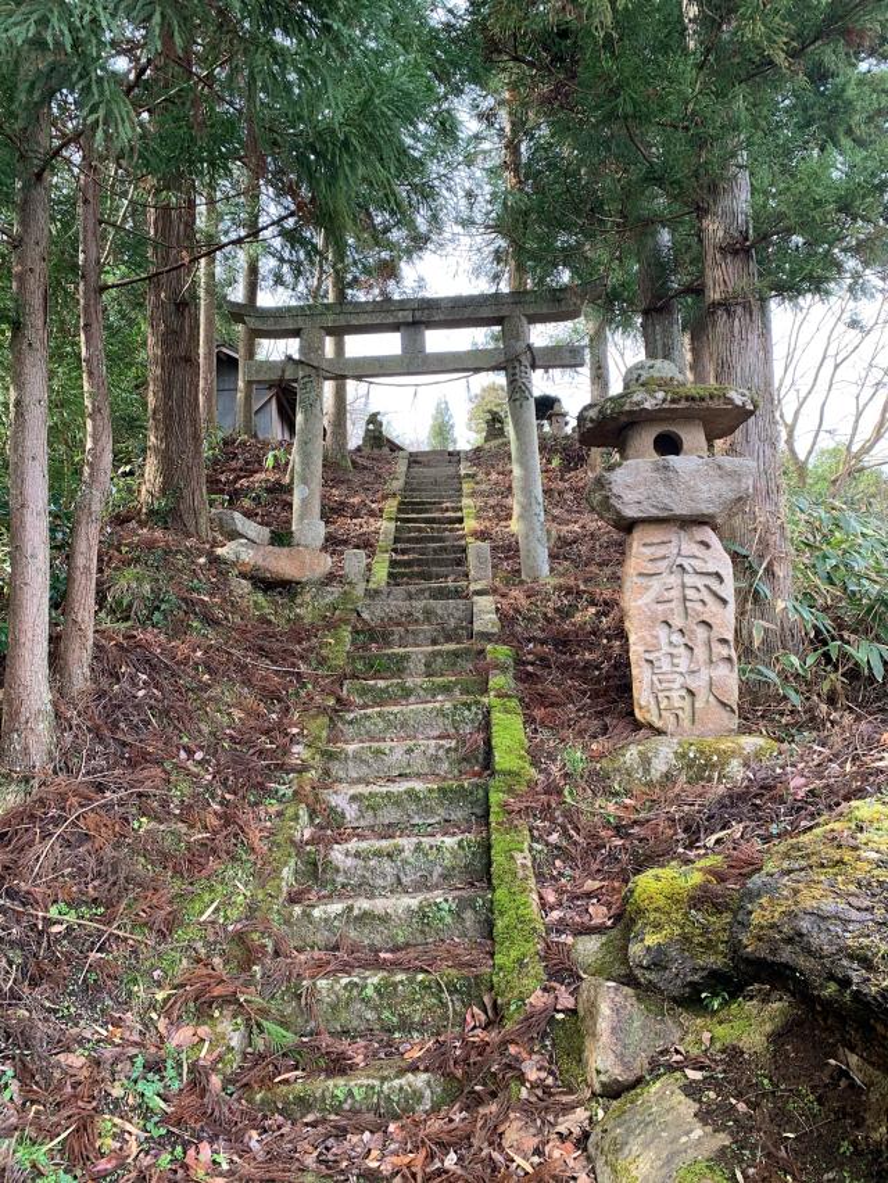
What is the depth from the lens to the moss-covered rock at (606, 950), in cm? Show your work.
Edge pixels: (570, 954), (627, 954)
True size across the view ≈ 25.1 cm
Size in the image = 627 − 570 = 57 px
Focal length ≈ 760 px
Depth = focal length × true size / size in the image = 760 × 25.1 / 57 = 334.7 cm
